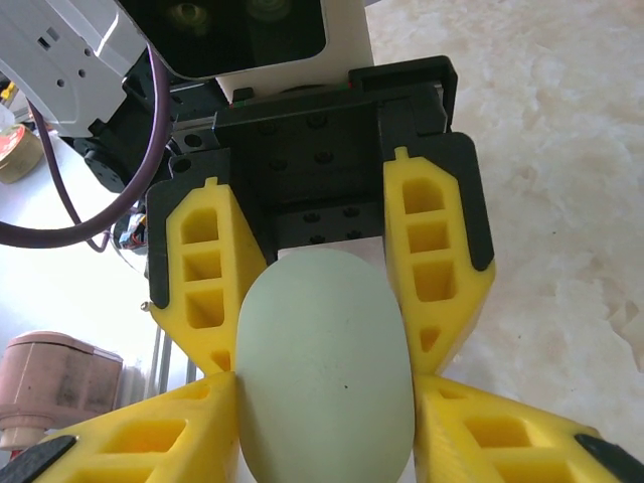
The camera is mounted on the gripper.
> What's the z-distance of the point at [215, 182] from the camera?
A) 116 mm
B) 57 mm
A
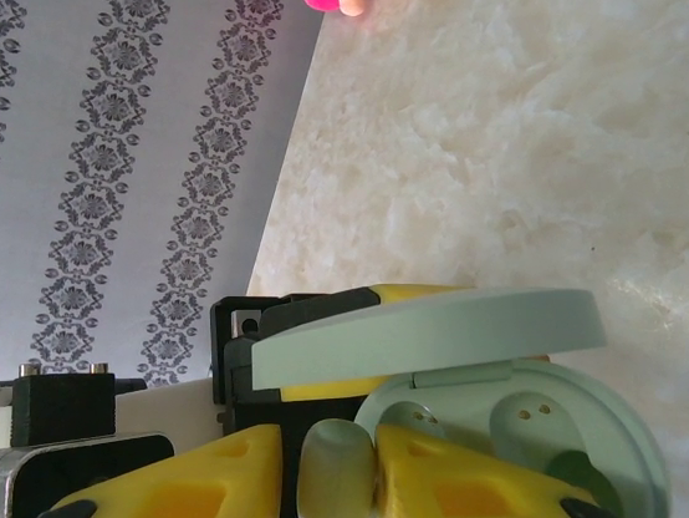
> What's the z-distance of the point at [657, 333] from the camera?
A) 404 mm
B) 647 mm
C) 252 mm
C
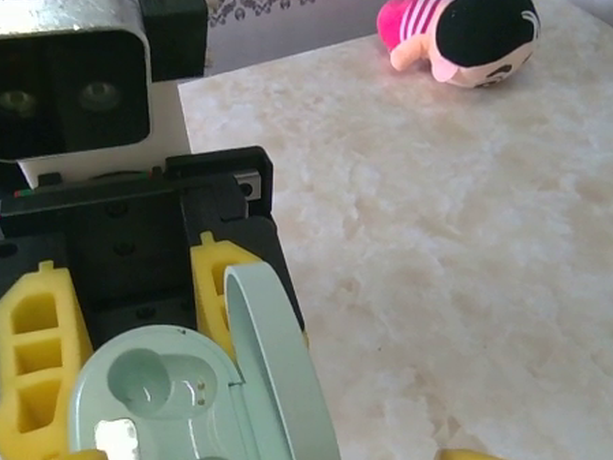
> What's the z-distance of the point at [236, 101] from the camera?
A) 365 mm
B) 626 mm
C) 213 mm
B
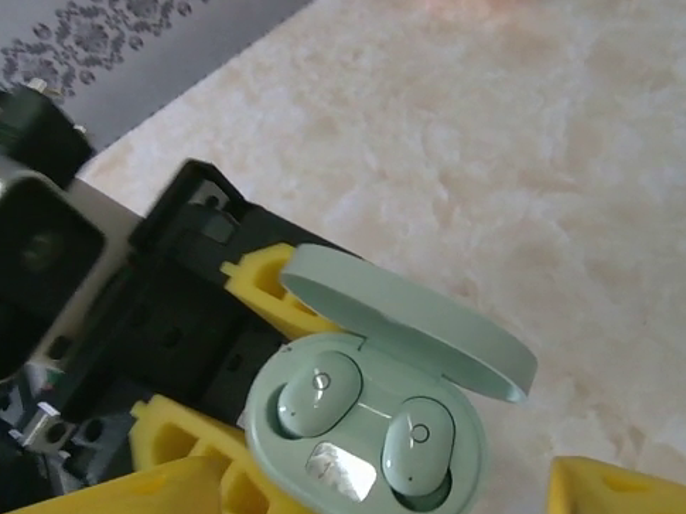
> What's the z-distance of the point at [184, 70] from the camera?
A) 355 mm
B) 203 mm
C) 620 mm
C
